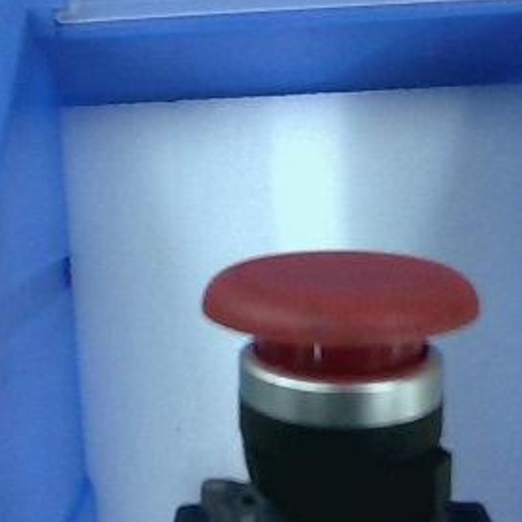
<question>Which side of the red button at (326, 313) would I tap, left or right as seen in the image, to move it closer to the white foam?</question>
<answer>right</answer>
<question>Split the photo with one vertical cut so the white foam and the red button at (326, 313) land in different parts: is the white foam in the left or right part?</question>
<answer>left</answer>
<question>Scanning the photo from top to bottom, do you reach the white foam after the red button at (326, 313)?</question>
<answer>no</answer>
